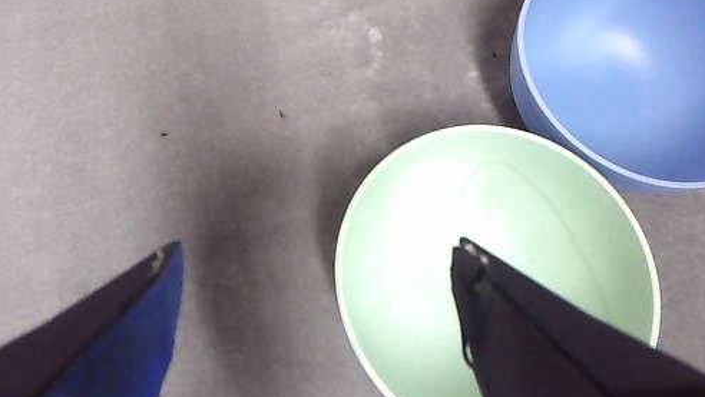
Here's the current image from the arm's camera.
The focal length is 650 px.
> Do I correct left or right to get aligned with the green bowl seen at [500, 187]? Reply in plain English.
With the gripper as reference, the green bowl seen at [500, 187] sits to the right.
> Does the blue bowl seen at [641, 43] lie left or right of the jaws? Reply in plain English.
With respect to the fingers, the blue bowl seen at [641, 43] is located on the right.
